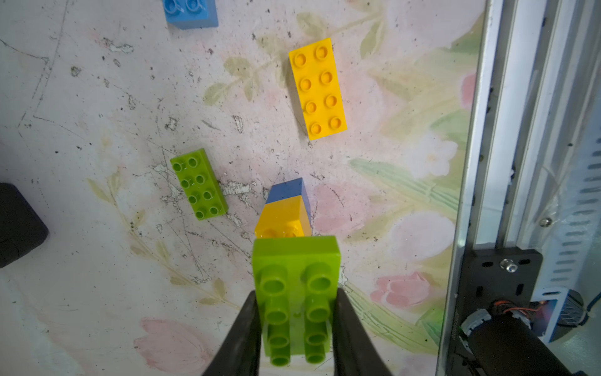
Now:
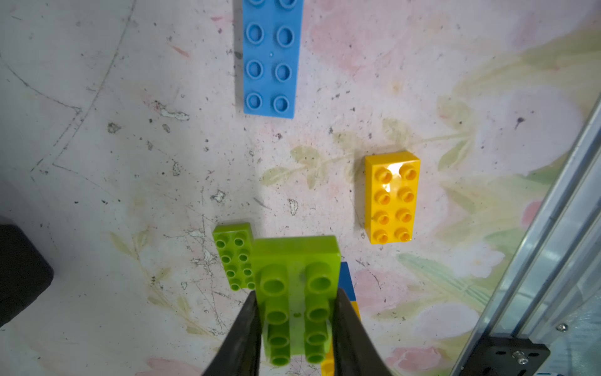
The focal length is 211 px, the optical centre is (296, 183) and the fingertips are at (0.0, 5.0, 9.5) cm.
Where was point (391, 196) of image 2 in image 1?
[311, 80]
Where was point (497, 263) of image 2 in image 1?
[453, 155]
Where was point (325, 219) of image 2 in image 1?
[270, 132]
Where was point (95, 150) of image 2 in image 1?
[65, 96]
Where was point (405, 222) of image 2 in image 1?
[333, 107]
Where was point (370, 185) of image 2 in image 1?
[293, 76]
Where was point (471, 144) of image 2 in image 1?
[385, 24]
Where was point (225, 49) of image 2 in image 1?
out of view
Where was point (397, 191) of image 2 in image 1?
[317, 75]
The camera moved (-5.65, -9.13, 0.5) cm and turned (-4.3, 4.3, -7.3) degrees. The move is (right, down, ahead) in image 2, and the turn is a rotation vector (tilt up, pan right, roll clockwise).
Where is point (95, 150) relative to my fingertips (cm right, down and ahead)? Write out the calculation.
Match in image 1: (65, 96)
Lens distortion: small
Corrected for the turn = (65, 96) rotated by (4.3, -4.3, 7.3) degrees = (32, 33)
Disparity in y = 33 - 150 = -117 px
Pixels from centre = 33 - 183 = -150 px
Depth = (focal length * move down - pixels from centre * move ahead) / disparity = (211 * (-9.13) - (-150) * 0.5) / (-117) = (-1926.43 - (-75)) / (-117) = -1851.43 / (-117) = 15.8 cm
Right of the camera ≈ -15.0 cm
Down from the camera ≈ -2.3 cm
Offset = (right, down, depth) - fingertips = (-15.0, -2.3, 15.8) - (0.0, 5.0, 9.5) = (-15.0, -7.3, 6.3) cm
Between the fingers? no
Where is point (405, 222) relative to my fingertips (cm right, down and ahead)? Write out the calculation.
Match in image 1: (333, 107)
Lens distortion: small
Corrected for the turn = (333, 107) rotated by (4.3, -4.3, 7.3) degrees = (328, 94)
Disparity in y = 94 - 222 = -128 px
Pixels from centre = 94 - 183 = -89 px
Depth = (focal length * move down - pixels from centre * move ahead) / disparity = (211 * (-9.13) - (-89) * 0.5) / (-128) = (-1926.43 - (-44.5)) / (-128) = -1881.93 / (-128) = 14.7 cm
Right of the camera = (x - centre x) * depth / focal length = (405 - 296) * 14.7 / 211 = 7.6 cm
Down from the camera = (y - centre y) * depth / focal length = (222 - 183) * 14.7 / 211 = 2.7 cm
Offset = (right, down, depth) - fingertips = (7.6, 2.7, 14.7) - (0.0, 5.0, 9.5) = (7.6, -2.3, 5.2) cm
Between the fingers? no
